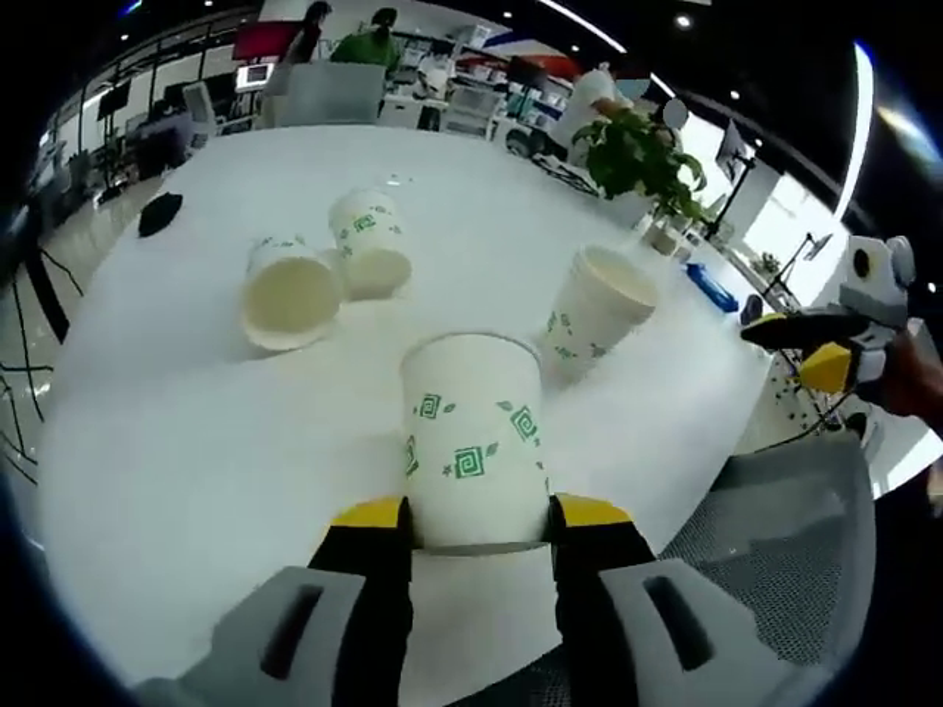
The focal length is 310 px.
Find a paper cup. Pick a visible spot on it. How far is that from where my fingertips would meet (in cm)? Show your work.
Where the fingertips would meet: pixel (474, 472), depth ≈ 12.4 cm
Paper cup: pixel (476, 477), depth ≈ 9.9 cm
Forward = object depth − fingertip depth = 9.9 − 12.4 = -2.5 cm
Right of the fingertips ≈ 0.1 cm
Down from the fingertips ≈ -0.8 cm
Distance = √(forward² + right² + down²) = √((-2.5)² + 0.1² + (-0.8)²) = 2.6 cm
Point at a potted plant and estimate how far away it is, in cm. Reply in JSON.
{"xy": [634, 161], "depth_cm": 56.9}
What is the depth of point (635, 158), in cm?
55.9
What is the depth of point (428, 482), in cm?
10.4
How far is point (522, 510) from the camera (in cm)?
9.5
